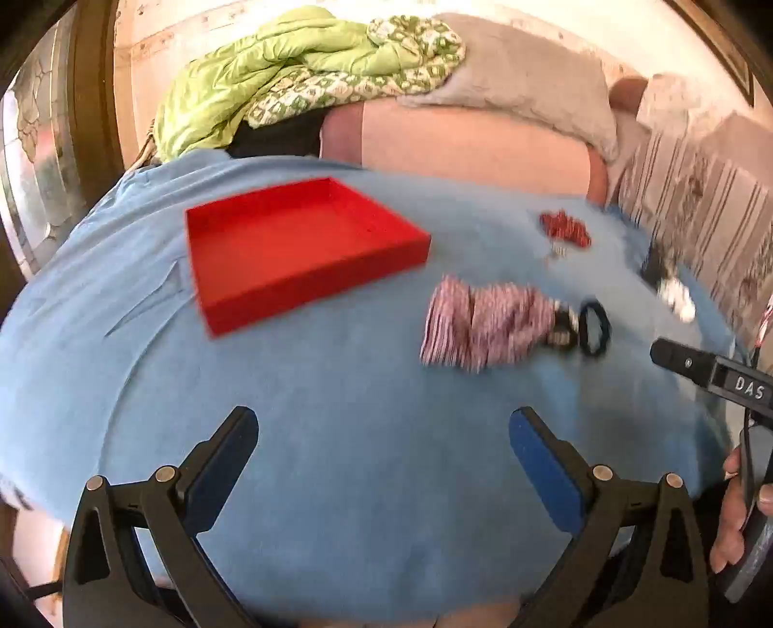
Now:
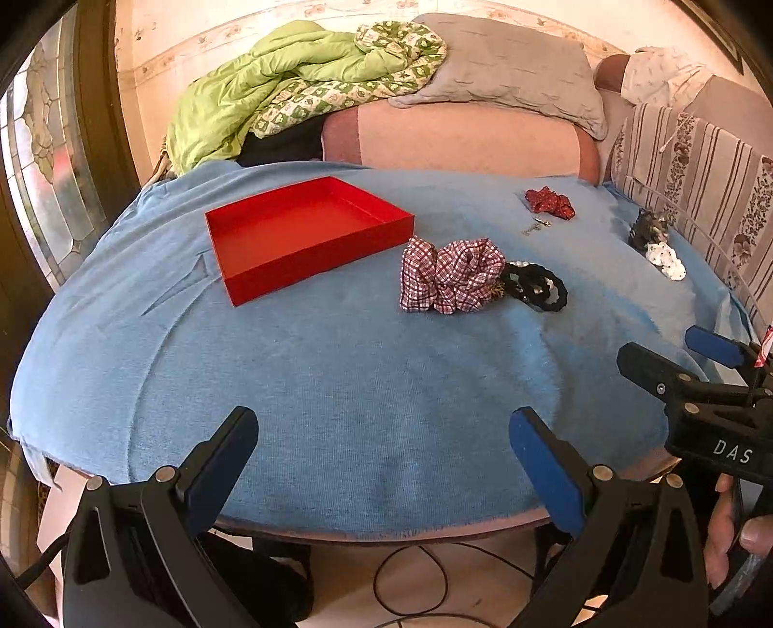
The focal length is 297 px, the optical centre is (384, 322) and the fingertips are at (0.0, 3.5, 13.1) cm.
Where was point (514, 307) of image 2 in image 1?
[546, 363]
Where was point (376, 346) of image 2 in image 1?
[392, 407]
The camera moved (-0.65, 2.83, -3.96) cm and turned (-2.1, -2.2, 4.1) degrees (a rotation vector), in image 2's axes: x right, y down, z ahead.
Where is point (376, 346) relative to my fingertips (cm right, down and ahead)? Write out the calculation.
In image 1: (392, 407)
Lens distortion: small
With the camera's turn undone = (392, 407) rotated by (2.1, 2.2, -4.1) degrees = (409, 394)
Shift in y = 394 - 346 = 48 px
Pixels from centre = 394 - 322 = 72 px
Depth = (focal length * move down - pixels from centre * move ahead) / shift = (297 * 2.83 - 72 * (-3.96)) / 48 = (840.51 - (-285.12)) / 48 = 1125.63 / 48 = 23.5 cm
Right of the camera = (x - centre x) * depth / focal length = (376 - 384) * 23.5 / 297 = -0.6 cm
Down from the camera = (y - centre y) * depth / focal length = (346 - 322) * 23.5 / 297 = 1.9 cm
Offset = (right, down, depth) - fingertips = (-0.6, 1.9, 23.5) - (0.0, 3.5, 13.1) = (-0.6, -1.6, 10.4) cm
Is that point where the fingertips would close? no
